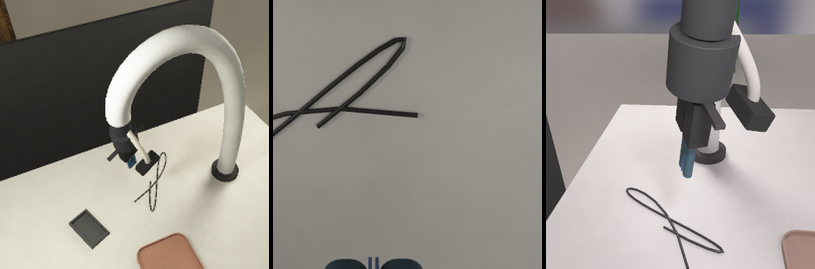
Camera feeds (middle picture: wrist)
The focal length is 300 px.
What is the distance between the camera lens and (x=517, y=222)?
29.2cm

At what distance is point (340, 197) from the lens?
0.30m

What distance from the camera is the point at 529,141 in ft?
0.88

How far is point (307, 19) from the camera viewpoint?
9.95 inches

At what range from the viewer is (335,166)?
0.962 feet

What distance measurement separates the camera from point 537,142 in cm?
26.8

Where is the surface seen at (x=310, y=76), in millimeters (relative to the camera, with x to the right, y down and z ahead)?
(-90, -53, 268)

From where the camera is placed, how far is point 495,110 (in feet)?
0.86

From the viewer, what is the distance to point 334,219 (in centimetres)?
31.2

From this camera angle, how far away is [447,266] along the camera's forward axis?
0.32m
